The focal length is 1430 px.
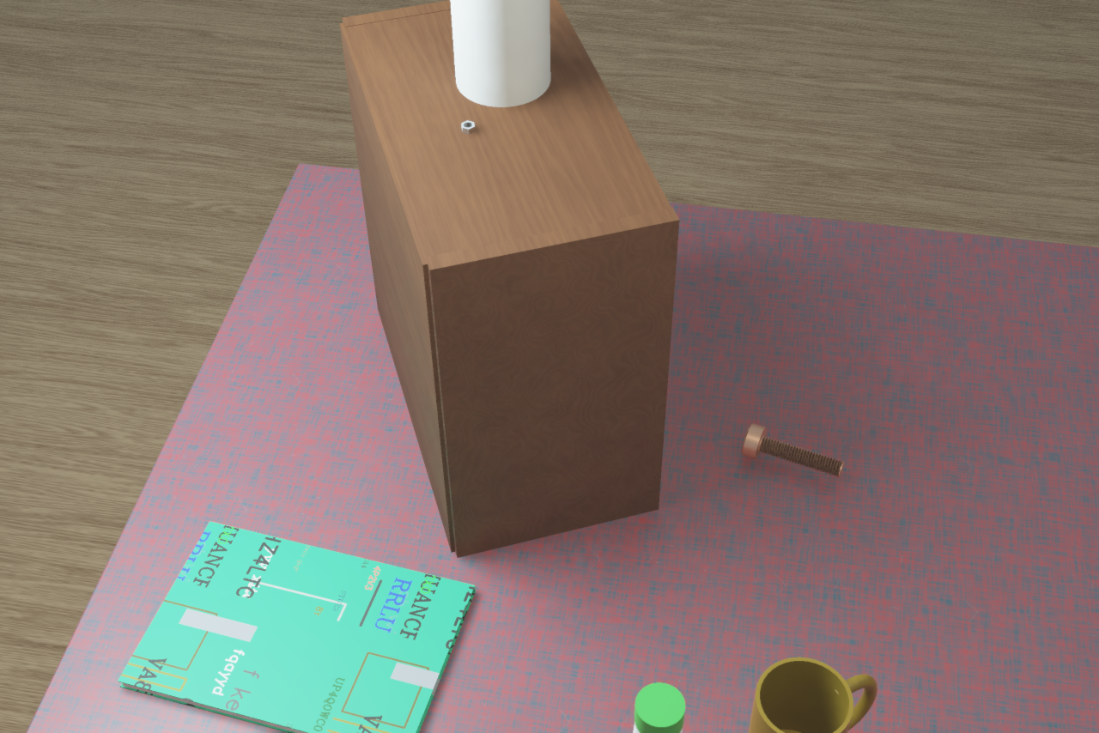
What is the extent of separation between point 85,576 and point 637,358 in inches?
50.78

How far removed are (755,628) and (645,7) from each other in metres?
2.223

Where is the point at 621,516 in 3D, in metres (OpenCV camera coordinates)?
(0.062, 0.130, 1.242)

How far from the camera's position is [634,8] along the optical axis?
10.323 feet

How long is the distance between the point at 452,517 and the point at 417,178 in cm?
29.5

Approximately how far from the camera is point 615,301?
105.3 centimetres

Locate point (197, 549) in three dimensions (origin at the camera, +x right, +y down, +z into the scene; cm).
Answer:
(-29.8, 15.5, 121.4)

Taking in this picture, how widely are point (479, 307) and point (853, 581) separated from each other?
41.6cm

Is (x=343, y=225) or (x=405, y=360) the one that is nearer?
(x=405, y=360)

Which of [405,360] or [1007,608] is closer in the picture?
[1007,608]

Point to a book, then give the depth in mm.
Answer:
[300,637], 1153 mm

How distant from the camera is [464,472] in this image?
1.141 m

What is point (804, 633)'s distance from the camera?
116.2 centimetres

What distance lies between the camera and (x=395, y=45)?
46.01 inches

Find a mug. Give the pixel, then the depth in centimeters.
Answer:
[809, 699], 106.0 centimeters

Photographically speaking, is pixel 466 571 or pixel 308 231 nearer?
pixel 466 571

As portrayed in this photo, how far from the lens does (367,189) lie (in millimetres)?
1267

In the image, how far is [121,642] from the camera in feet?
3.813

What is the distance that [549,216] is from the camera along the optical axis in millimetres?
1018
